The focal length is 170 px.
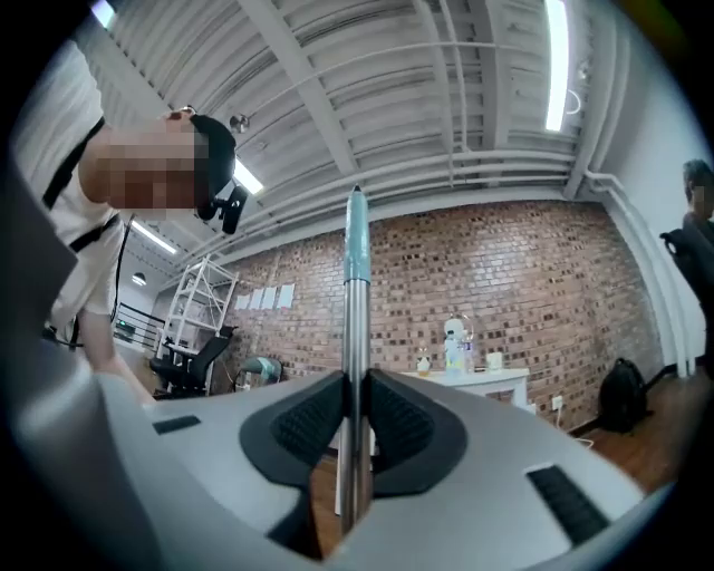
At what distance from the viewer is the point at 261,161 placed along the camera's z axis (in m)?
1.770

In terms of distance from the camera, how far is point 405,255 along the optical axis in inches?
61.91

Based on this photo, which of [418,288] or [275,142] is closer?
[418,288]

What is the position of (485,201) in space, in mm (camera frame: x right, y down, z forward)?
(1466, -907, 1504)

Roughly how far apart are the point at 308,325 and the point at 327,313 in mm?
230

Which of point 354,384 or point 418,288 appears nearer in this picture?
point 354,384

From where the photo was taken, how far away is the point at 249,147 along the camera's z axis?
5.188 ft

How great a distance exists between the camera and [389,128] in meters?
1.451

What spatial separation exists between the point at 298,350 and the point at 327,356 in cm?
32.8

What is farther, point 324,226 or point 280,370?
point 324,226

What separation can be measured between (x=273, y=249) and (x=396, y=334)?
2.176 m

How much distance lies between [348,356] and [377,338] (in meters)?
1.295

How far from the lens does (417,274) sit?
1442 mm

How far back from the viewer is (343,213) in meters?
2.214

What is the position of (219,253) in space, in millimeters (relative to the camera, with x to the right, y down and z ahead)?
(-3029, -633, 3140)

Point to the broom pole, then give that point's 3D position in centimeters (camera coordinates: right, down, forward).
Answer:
[356,335], at (0.1, 3.5, 10.8)

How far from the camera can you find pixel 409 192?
1.902 meters

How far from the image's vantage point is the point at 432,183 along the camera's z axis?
1572mm
